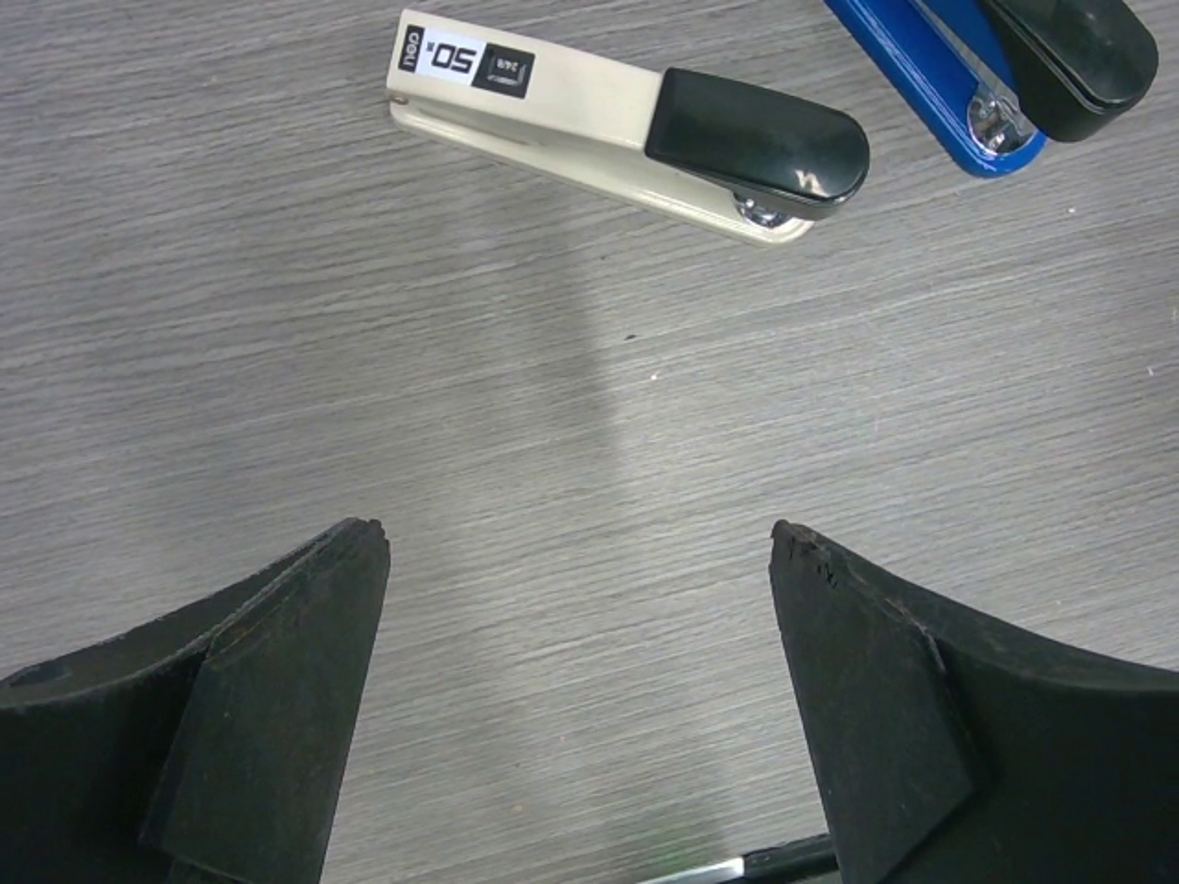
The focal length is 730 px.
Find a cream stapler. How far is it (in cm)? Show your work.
Location: (734, 157)
Opposite edges: (392, 60), (855, 192)
Size in pixels = √((855 - 392)² + (192 - 60)²) = 481 px
Real size ≈ 14.0 cm
Distance from the camera = focal length · real size / size in pixels = 730 · 14.0 / 481 = 21.2 cm
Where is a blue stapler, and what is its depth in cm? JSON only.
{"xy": [1001, 74], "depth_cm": 22.0}
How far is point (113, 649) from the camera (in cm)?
8.2
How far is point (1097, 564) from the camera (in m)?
0.305
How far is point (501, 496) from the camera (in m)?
0.274
